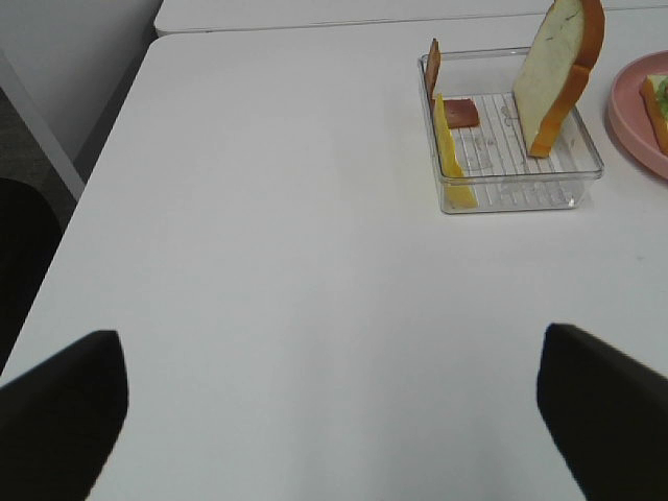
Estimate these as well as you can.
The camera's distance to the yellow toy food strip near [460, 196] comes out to 44.7 centimeters.
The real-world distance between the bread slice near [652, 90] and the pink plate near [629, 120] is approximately 4.1 centimeters.
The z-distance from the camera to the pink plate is 52.2 centimeters.
